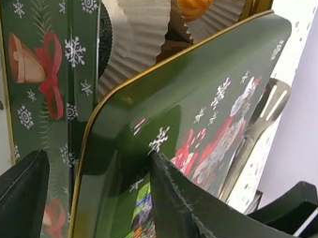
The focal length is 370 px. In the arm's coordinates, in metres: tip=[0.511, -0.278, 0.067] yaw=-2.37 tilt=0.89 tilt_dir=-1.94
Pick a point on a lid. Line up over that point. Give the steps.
Lid: pixel (188, 140)
Where the gripper would land: (97, 156)
Gap right in the image ≈ 0.053 m
Gap up in the image ≈ -0.015 m, after correcting for the viewing angle (in raw pixels, the point is above the landing spot)
Image right, in the arm's axes = (cos(yaw), sin(yaw)) = (cos(-2.37), sin(-2.37)) = (-0.717, -0.697)
Image up, in the arm's axes = (-sin(yaw), cos(yaw)) = (0.697, -0.717)
Move = gap right × image right + gap up × image up = 0.053 × (-0.717, -0.697) + (-0.015) × (0.697, -0.717) = (-0.048, -0.026) m
Target = tip + move = (0.511, -0.278) + (-0.048, -0.026) = (0.463, -0.304) m
Distance to move = √((-0.048)² + (-0.026)²) = 0.055 m
Already lined up (within 0.02 m)? 0.055 ≥ 0.02, so no
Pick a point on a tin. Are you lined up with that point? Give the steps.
Tin: pixel (35, 56)
Where the gripper would land: (97, 156)
Gap right in the image ≈ -0.006 m
Gap up in the image ≈ 0.038 m
Image right, in the arm's axes = (cos(yaw), sin(yaw)) = (cos(-2.37), sin(-2.37)) = (-0.717, -0.697)
Image up, in the arm's axes = (-sin(yaw), cos(yaw)) = (0.697, -0.717)
Move = gap right × image right + gap up × image up = -0.006 × (-0.717, -0.697) + 0.038 × (0.697, -0.717) = (0.031, -0.023) m
Target = tip + move = (0.511, -0.278) + (0.031, -0.023) = (0.542, -0.301) m
Distance to move = √(0.031² + (-0.023)²) = 0.039 m
Lined up (within 0.02 m)? 0.039 ≥ 0.02, so no
